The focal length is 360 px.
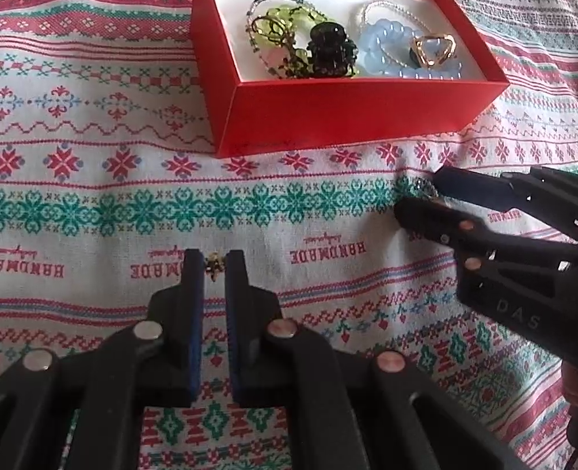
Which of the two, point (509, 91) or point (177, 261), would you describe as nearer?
point (177, 261)

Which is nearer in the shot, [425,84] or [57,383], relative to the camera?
[57,383]

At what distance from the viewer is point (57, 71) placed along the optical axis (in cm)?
13.8

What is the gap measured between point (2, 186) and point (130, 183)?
6.0cm

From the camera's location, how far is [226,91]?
0.429 ft

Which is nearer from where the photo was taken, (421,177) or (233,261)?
(233,261)

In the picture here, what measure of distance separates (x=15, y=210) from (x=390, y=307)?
0.582 ft

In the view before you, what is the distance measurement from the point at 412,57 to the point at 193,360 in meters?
0.189

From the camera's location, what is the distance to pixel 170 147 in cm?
15.6

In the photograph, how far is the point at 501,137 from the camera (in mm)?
232

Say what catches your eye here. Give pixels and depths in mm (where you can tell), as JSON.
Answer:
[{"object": "red box", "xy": [349, 103], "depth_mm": 150}, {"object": "small gold earring", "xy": [213, 264]}]

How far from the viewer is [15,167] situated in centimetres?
12.0

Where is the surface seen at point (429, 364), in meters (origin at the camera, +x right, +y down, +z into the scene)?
(0.073, 0.067, 0.161)

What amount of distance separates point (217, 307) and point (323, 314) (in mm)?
47

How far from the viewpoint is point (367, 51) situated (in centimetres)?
16.5

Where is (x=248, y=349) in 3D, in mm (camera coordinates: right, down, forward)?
(-8, 27, 80)

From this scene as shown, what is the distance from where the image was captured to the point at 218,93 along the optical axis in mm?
143

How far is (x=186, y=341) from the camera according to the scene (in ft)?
0.252
